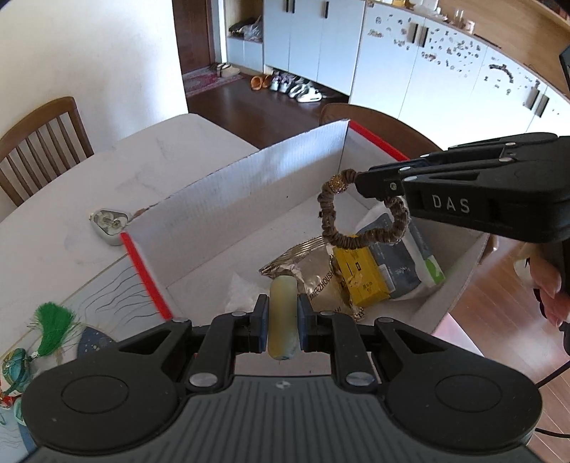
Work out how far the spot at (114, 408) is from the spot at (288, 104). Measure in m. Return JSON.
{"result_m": 2.328}

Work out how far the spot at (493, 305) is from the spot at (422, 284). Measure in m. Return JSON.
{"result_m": 1.268}

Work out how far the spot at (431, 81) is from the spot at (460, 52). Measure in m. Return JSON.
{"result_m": 0.294}

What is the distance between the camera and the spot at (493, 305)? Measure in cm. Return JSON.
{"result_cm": 103.1}

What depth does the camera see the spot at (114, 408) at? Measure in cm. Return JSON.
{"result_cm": 4.2}

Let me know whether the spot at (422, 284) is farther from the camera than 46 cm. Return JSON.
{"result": false}

